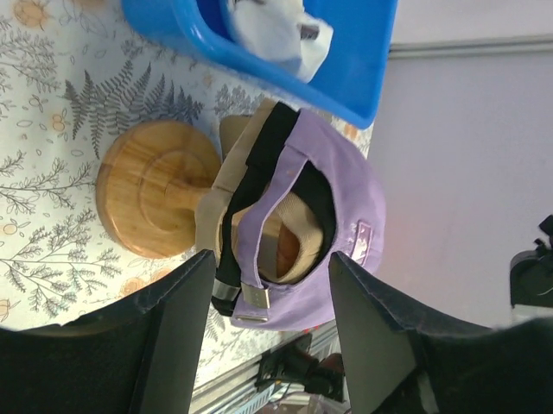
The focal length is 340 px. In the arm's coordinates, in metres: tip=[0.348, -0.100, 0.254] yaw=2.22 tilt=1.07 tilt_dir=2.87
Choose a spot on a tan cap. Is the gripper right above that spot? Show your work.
Tan cap: at (216, 202)
Going straight down, the gripper lands at: (34, 182)
Gap right in the image ~ 0.028 m
Gap up in the image ~ 0.007 m (measured parallel to the ground, though from here the point appears below the landing spot)
Image right, in the arm's axes = (cos(yaw), sin(yaw)) = (cos(2.22), sin(2.22)) = (-0.605, 0.797)
Image up, in the arm's axes = (-sin(yaw), cos(yaw)) = (-0.797, -0.605)
Move = gap right * image right + gap up * image up = 0.028 * (-0.605, 0.797) + 0.007 * (-0.797, -0.605) = (-0.023, 0.018) m
New position = tip + move = (0.348, -0.100) + (-0.023, 0.018) = (0.325, -0.082) m
Distance to move = sqrt((-0.023)**2 + 0.018**2) = 0.029 m
Lined up (within 0.02 m)? 0.029 >= 0.02, so no
